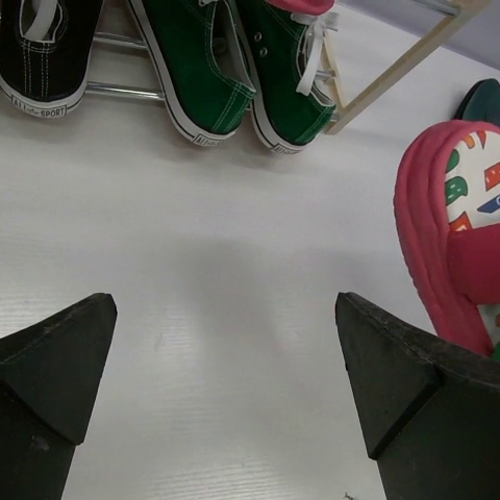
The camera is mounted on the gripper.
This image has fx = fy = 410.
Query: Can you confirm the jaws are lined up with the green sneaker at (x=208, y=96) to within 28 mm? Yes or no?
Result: No.
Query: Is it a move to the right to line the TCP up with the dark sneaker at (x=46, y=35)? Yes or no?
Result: No.
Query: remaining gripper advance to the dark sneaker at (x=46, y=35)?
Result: Approx. 218 mm.
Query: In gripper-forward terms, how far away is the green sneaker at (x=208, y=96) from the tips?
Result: Approx. 242 mm.
